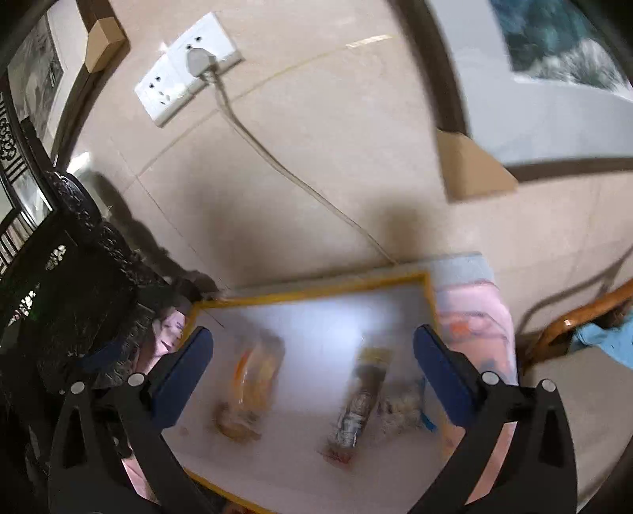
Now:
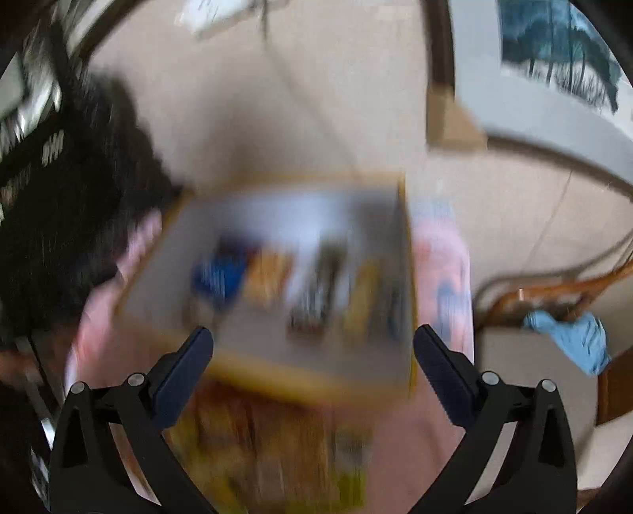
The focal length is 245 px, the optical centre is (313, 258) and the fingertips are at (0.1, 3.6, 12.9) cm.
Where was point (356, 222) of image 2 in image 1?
[390, 315]
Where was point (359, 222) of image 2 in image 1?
[394, 314]
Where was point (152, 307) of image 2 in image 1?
[185, 421]
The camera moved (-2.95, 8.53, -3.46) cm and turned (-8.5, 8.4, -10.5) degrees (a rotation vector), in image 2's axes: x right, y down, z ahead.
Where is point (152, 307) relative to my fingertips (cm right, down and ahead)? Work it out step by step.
Same point in image 1: (185, 421)
Lens distortion: too large to triangulate
Depth ~ 27.5 cm
Right of the camera ~ -21.8 cm
Down from the camera ~ 6.5 cm
Offset = (right, down, depth) - fingertips = (-21.8, 6.5, 27.5) - (0.1, 3.6, 12.9) = (-21.9, 2.9, 14.6) cm
Between the fingers? no
